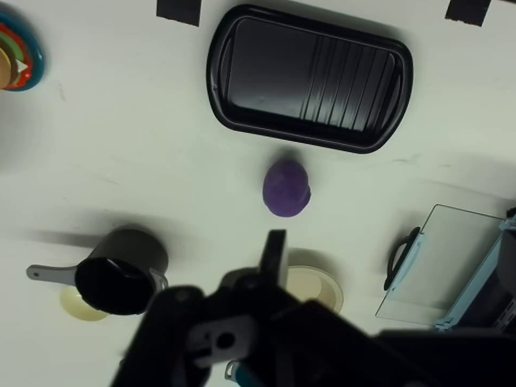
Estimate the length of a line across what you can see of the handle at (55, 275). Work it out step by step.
True size ≈ 6.7 cm
Opposite edges: (27, 274), (74, 276)
Size in the image = √((74 − 27)² + (276 − 274)²) = 47 px
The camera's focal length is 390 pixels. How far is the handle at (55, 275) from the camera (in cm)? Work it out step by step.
Depth = focal length × true size / size in the image = 390 × 6.7 / 47 = 55.6 cm
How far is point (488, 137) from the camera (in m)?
0.577
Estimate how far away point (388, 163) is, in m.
0.591
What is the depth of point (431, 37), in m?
0.499
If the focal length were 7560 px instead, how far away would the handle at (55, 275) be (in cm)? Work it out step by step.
Depth = focal length × true size / size in the image = 7560 × 6.7 / 47 = 1077.7 cm
